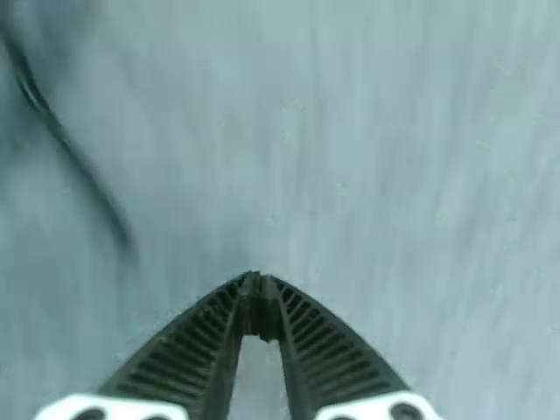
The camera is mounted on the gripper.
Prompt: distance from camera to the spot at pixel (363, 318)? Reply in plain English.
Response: The distance between the lens and the spot at pixel (363, 318) is 0.165 m.

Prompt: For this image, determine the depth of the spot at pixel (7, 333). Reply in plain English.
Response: Measured from the camera, the spot at pixel (7, 333) is 0.149 m away.

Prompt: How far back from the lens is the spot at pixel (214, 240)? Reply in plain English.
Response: The distance between the lens and the spot at pixel (214, 240) is 0.172 m.

